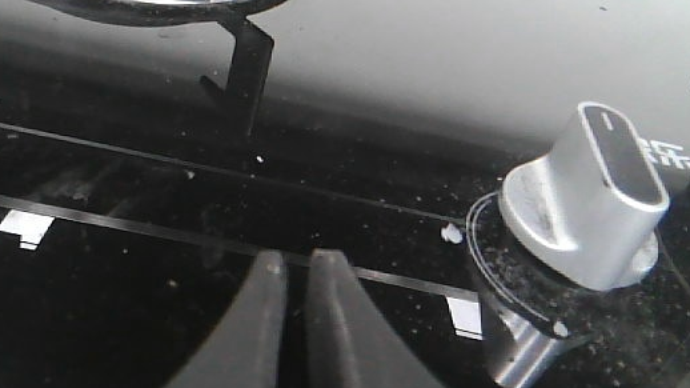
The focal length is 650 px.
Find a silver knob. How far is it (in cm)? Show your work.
Pixel: (589, 199)
Edge pixels: (540, 260), (644, 157)
Apparent size = sqrt((644 - 540)^2 + (260 - 157)^2) = 146 px
Real size ≈ 3.8 cm
Depth = focal length * real size / apparent size = 650 * 3.8 / 146 = 16.9 cm
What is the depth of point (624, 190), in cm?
16.0
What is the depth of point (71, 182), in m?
0.175
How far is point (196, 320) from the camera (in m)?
0.149
